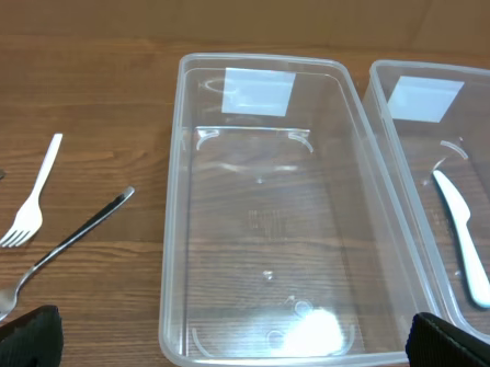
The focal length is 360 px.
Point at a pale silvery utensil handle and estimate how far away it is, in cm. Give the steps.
Pixel: (478, 279)
Opposite edges: (456, 225), (486, 307)
Span in pixels = √((486 - 456)² + (307 - 225)²) = 87 px
True span ≈ 9.1 cm
Distance = focal length × true span / span in pixels = 360 × 9.1 / 87 = 37.7 cm
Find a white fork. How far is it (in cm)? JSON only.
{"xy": [30, 218], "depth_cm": 35.7}
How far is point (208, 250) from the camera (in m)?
0.356
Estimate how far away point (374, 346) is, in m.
0.313
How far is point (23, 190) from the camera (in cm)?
37.9
